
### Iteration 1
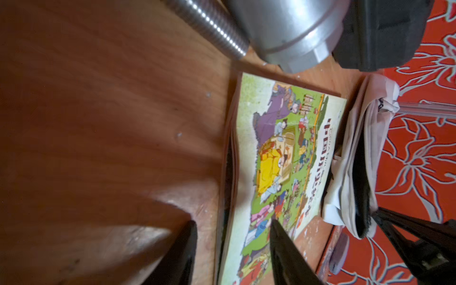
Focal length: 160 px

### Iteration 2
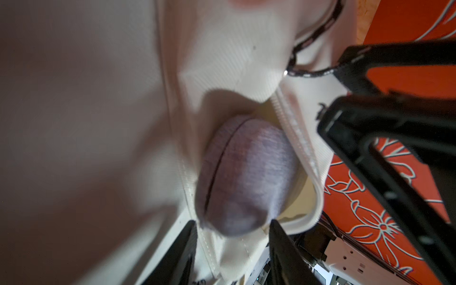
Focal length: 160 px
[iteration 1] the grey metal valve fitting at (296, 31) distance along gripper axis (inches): 0.6
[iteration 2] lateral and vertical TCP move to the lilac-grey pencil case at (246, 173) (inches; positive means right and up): (0.3, 1.6)
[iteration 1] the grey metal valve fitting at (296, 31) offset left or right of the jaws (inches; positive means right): 1.1
